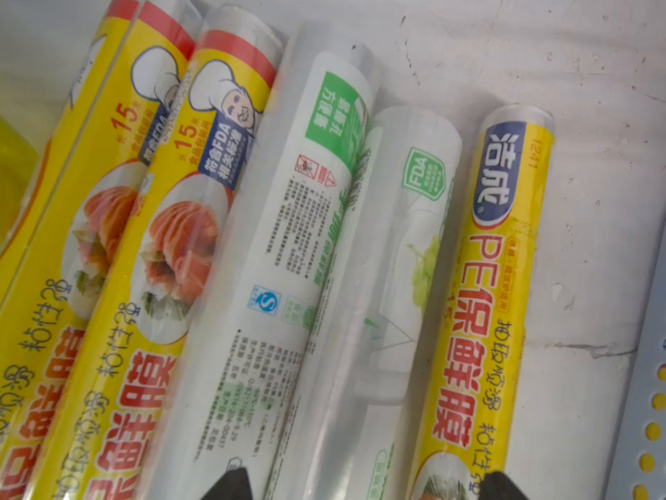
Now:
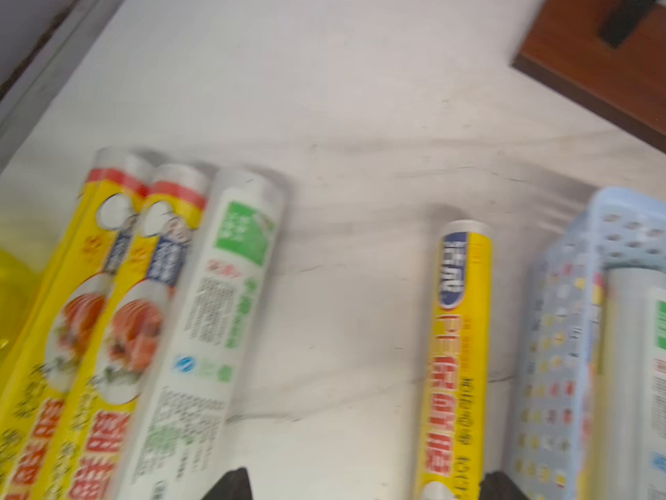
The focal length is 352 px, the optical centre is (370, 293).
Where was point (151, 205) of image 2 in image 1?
[203, 66]
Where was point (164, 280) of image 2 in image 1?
[222, 179]
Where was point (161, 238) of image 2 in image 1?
[218, 116]
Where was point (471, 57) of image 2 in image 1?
out of view
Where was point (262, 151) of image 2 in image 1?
[341, 19]
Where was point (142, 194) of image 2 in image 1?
[186, 51]
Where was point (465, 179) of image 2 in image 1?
[598, 90]
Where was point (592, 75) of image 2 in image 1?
out of view
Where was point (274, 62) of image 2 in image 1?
out of view
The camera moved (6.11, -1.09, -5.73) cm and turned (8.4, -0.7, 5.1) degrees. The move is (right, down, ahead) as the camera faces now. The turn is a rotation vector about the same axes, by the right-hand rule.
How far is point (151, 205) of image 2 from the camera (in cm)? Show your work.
In image 1: (203, 66)
Lens distortion: small, but non-square pixels can throw off triangulation
Depth ≈ 22.8 cm
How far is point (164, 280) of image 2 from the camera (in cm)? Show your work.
In image 1: (222, 179)
Lens distortion: small, but non-square pixels can throw off triangulation
Depth ≈ 22.0 cm
